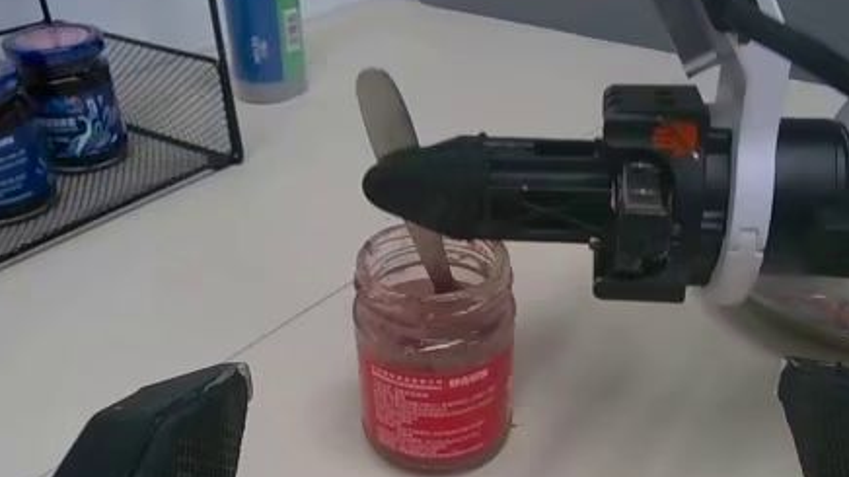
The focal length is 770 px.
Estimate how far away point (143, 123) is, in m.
0.559
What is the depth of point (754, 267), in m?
0.219
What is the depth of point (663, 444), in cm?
29.7
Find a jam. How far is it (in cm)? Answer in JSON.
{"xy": [435, 349], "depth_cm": 24.5}
